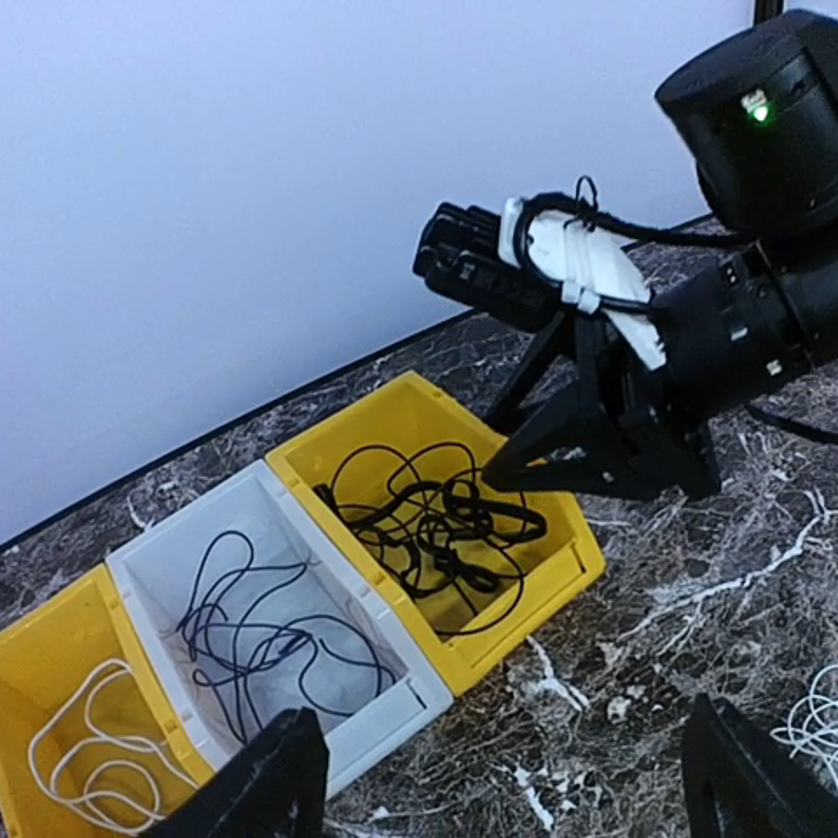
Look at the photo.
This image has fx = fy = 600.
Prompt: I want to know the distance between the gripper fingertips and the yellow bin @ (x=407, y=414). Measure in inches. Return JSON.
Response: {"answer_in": 12.8}

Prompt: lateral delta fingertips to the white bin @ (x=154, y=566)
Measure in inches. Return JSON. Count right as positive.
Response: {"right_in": -8.2}

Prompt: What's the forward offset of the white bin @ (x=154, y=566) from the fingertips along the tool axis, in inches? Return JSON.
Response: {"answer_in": 7.6}

